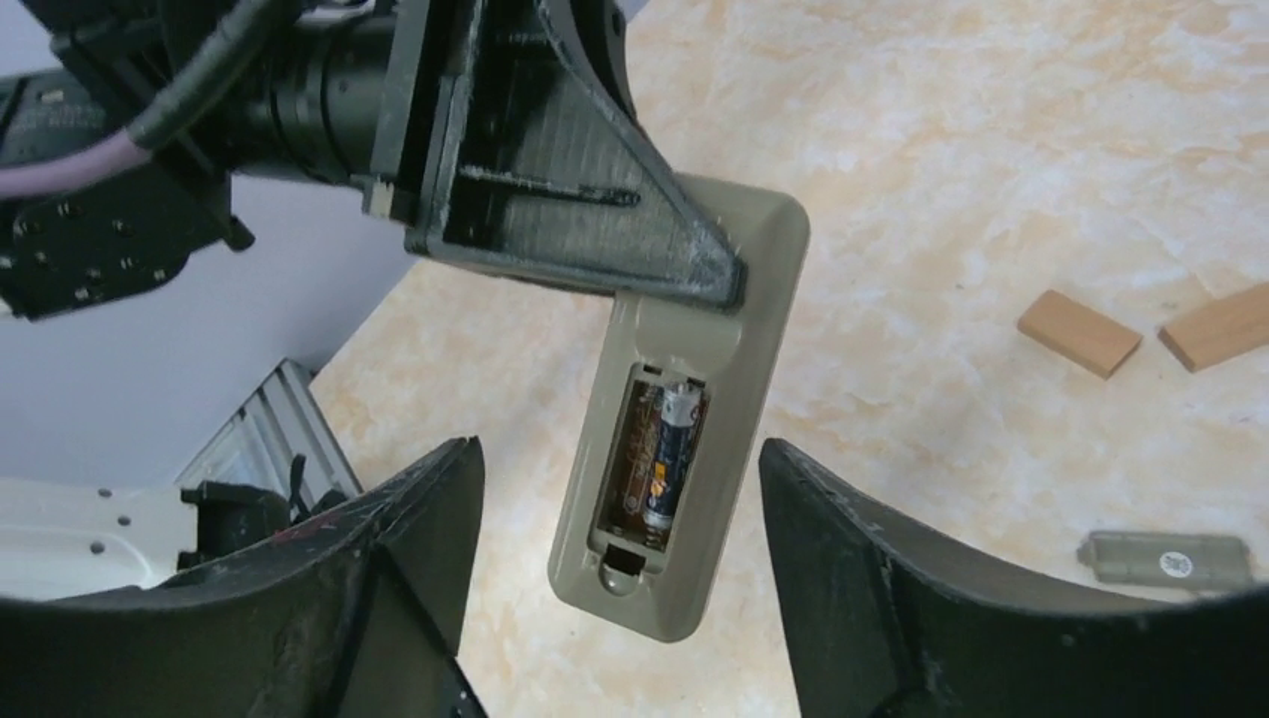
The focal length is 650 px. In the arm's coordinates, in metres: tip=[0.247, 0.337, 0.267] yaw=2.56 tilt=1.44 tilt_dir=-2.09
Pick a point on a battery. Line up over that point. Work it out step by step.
Battery: at (680, 395)
Going straight down, the gripper lands at: (680, 502)
Error right in the picture ≈ 0.008 m
Error up in the picture ≈ 0.023 m
Picture right, in the arm's axes = (cos(yaw), sin(yaw)) = (cos(2.56), sin(2.56)) = (-0.836, 0.549)
Picture up, in the arm's axes = (-sin(yaw), cos(yaw)) = (-0.549, -0.836)
Move = error right × picture right + error up × picture up = 0.008 × (-0.836, 0.549) + 0.023 × (-0.549, -0.836) = (-0.019, -0.015) m
New position = tip + move = (0.247, 0.337) + (-0.019, -0.015) = (0.228, 0.322) m
Distance to move = √((-0.019)² + (-0.015)²) = 0.024 m
Already lined up (within 0.02 m)? 0.024 ≥ 0.02, so no
